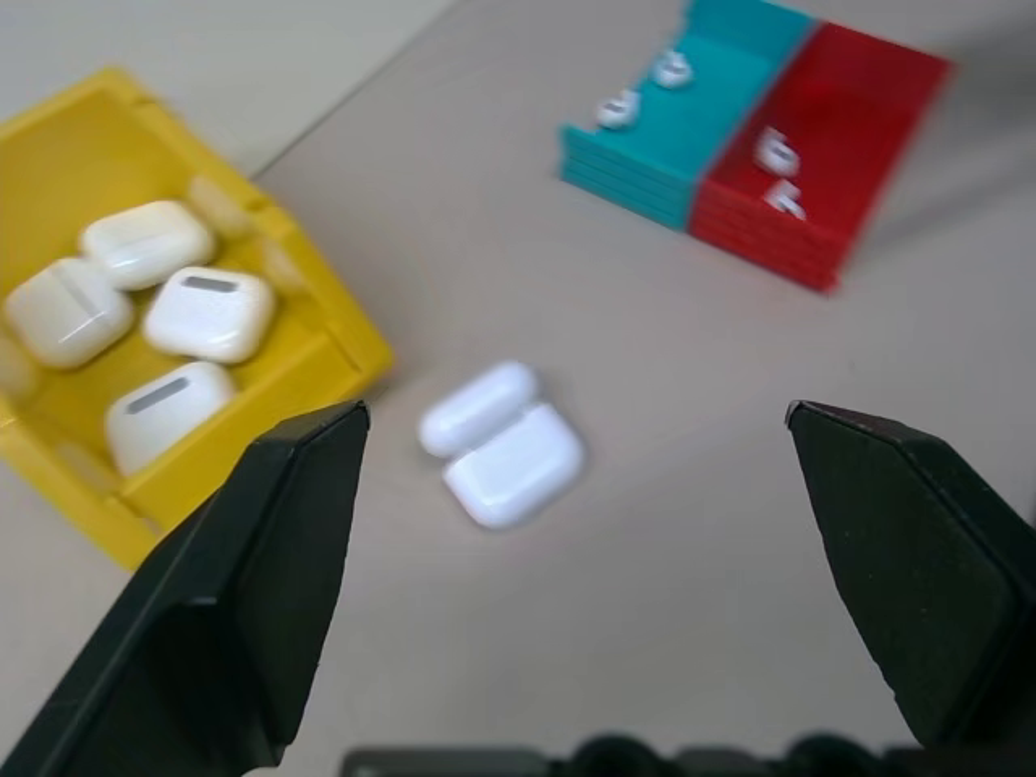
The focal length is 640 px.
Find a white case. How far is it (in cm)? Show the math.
Position in the image: (211, 314)
Edges: (154, 303), (267, 324)
Size in the image = √((267 - 154)² + (324 - 303)²) = 115 px
Real size ≈ 4.6 cm
Depth = focal length · real size / size in the image = 640 · 4.6 / 115 = 25.6 cm
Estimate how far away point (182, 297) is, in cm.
25.1
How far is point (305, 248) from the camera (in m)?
0.213
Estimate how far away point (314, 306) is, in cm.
22.9
